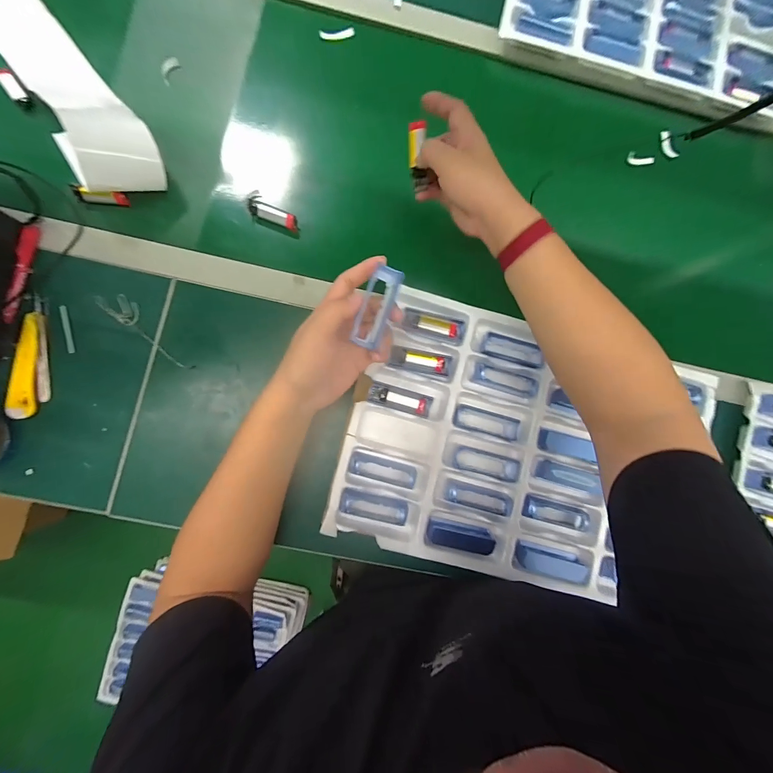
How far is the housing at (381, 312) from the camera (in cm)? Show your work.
Opposite edges: (390, 267), (363, 347)
True size ≈ 8.3 cm
Size in the image = √((390 − 363)² + (347 − 267)²) = 84 px
Focal length ≈ 340 px
Distance from the camera = focal length × true size / size in the image = 340 × 8.3 / 84 = 33.6 cm
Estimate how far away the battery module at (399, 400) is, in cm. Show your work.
Opposite edges: (368, 390), (430, 408)
True size ≈ 7.9 cm
Size in the image = √((430 − 368)² + (408 − 390)²) = 65 px
Distance from the camera = focal length × true size / size in the image = 340 × 7.9 / 65 = 41.3 cm
